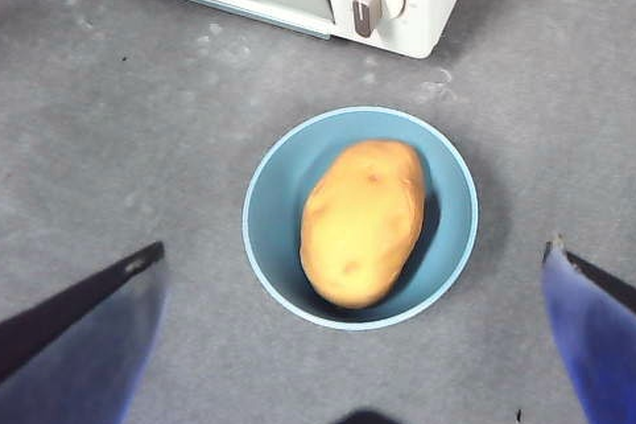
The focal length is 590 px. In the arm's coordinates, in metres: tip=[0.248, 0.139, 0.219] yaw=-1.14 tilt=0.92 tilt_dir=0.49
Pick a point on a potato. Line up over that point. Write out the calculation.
Potato: pixel (364, 208)
Spot straight below the gripper: (384, 402)
Offset right in the picture: about -0.006 m
Offset up in the picture: about 0.082 m
Picture right, in the arm's axes = (cos(yaw), sin(yaw)) = (cos(-1.14), sin(-1.14)) = (0.418, -0.909)
Picture up, in the arm's axes = (-sin(yaw), cos(yaw)) = (0.909, 0.418)
Move = offset right * picture right + offset up * picture up = -0.006 * (0.418, -0.909) + 0.082 * (0.909, 0.418) = (0.072, 0.040) m
Goal = tip + move = (0.248, 0.139) + (0.072, 0.040) = (0.320, 0.179) m
Distance to move = sqrt(0.072^2 + 0.040^2) = 0.082 m
Lined up before the move (within 0.02 m)? 0.082 >= 0.02, so no
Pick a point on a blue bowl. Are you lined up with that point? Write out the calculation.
Blue bowl: pixel (297, 161)
Spot straight below the gripper: (384, 402)
Offset right in the picture: about -0.046 m
Offset up in the picture: about 0.122 m
Picture right, in the arm's axes = (cos(yaw), sin(yaw)) = (cos(-1.14), sin(-1.14)) = (0.418, -0.909)
Picture up, in the arm's axes = (-sin(yaw), cos(yaw)) = (0.909, 0.418)
Move = offset right * picture right + offset up * picture up = -0.046 * (0.418, -0.909) + 0.122 * (0.909, 0.418) = (0.092, 0.093) m
Goal = tip + move = (0.248, 0.139) + (0.092, 0.093) = (0.340, 0.232) m
Distance to move = sqrt(0.092^2 + 0.093^2) = 0.131 m
Lined up (within 0.02 m)? 0.131 >= 0.02, so no
